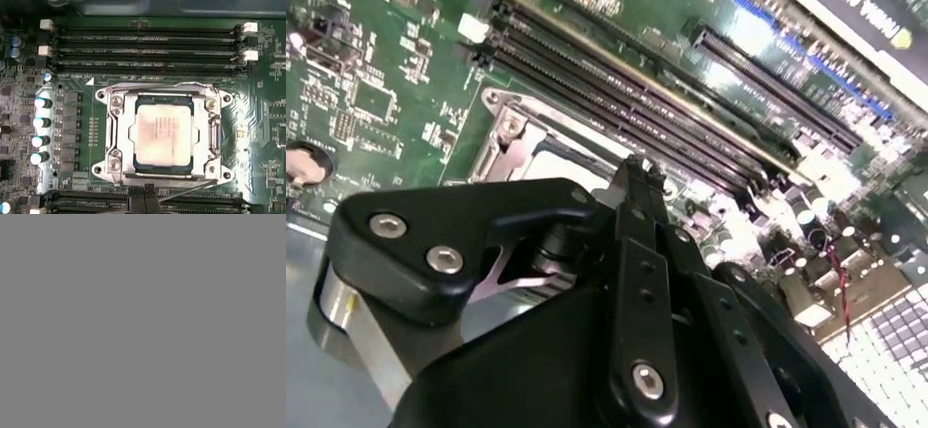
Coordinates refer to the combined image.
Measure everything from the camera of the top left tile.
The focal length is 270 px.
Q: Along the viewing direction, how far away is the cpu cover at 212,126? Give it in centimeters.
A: 19.7 centimetres
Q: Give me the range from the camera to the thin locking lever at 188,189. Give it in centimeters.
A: 19.8 centimetres
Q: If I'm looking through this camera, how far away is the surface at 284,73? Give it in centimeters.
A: 20.7 centimetres
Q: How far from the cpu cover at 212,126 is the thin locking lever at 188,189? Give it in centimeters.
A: 4.9 centimetres
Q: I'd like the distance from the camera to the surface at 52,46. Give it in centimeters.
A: 19.3 centimetres
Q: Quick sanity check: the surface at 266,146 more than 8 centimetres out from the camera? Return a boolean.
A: True
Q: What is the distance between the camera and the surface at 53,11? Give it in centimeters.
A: 20.0 centimetres
